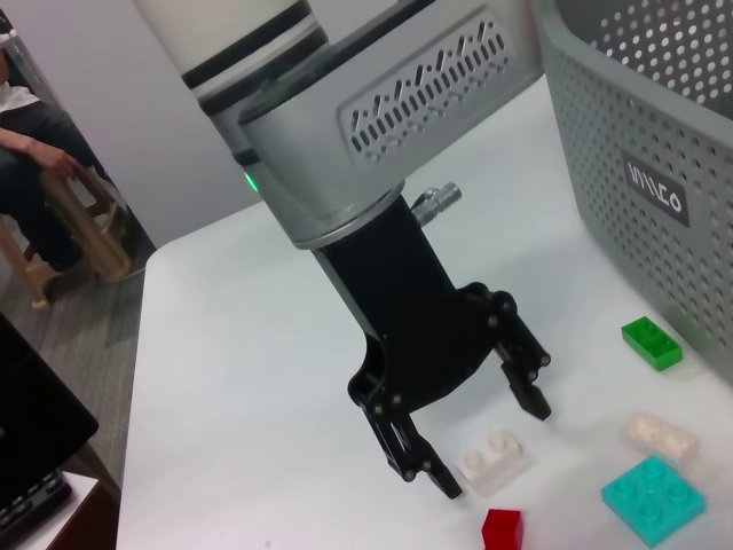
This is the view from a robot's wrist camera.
Operator: Depth of the block located at (495, 456) from the viewer?
(A) 176 millimetres (B) 367 millimetres (C) 85 millimetres
Robot: B
Operator: The spot at (485, 281): more than 240 millimetres from the lens or not?
(A) Yes (B) No
Robot: A
Operator: Work out how far the spot at (97, 209) is from the camera's viewpoint.
(A) 2454 millimetres (B) 4227 millimetres
Robot: A
Operator: Which one is more distant from the lens: the spot at (341, 127) or the spot at (190, 448)?
(A) the spot at (190, 448) (B) the spot at (341, 127)
Robot: A
Operator: What distance separates the spot at (190, 448) from the block located at (495, 456)?
(A) 206 millimetres (B) 135 millimetres
Robot: A
Operator: The spot at (682, 225) or the spot at (70, 69), farther from camera?
(A) the spot at (682, 225) (B) the spot at (70, 69)
Robot: B
